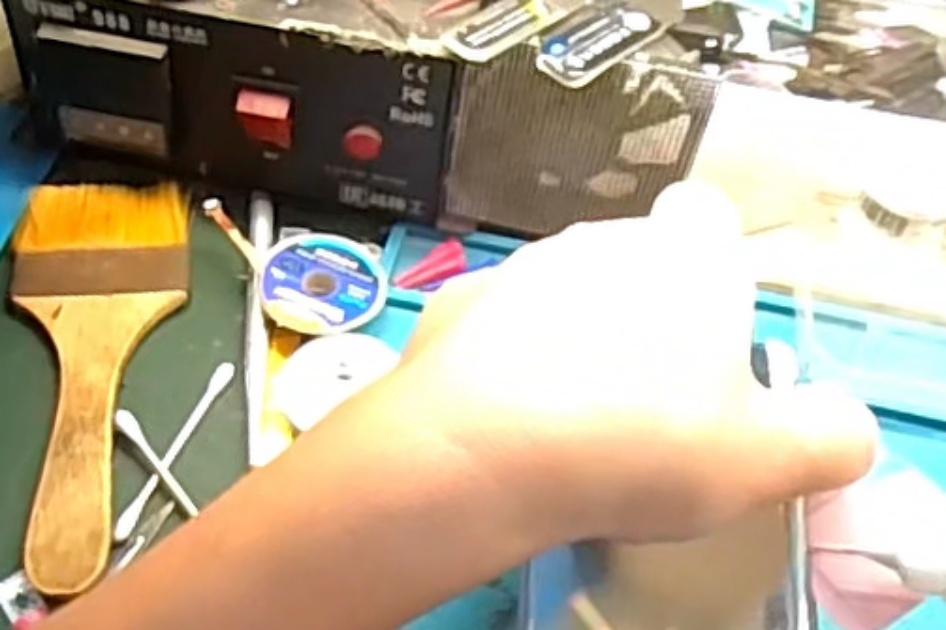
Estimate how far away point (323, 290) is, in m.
0.377
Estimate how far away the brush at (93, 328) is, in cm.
36.4
